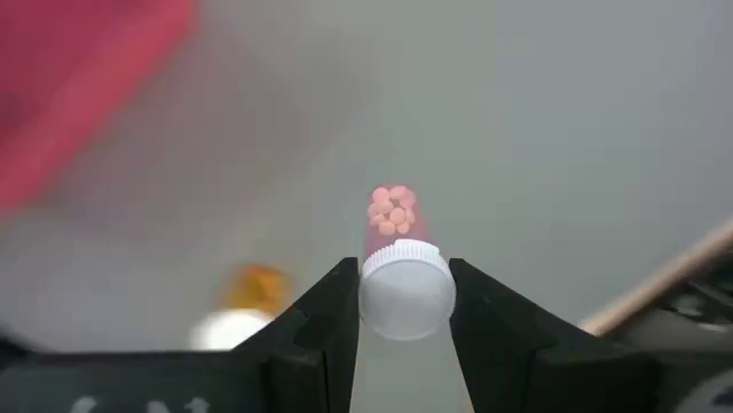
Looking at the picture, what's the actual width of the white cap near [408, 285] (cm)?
2.3 centimetres
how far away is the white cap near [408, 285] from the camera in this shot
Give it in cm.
9.0 centimetres
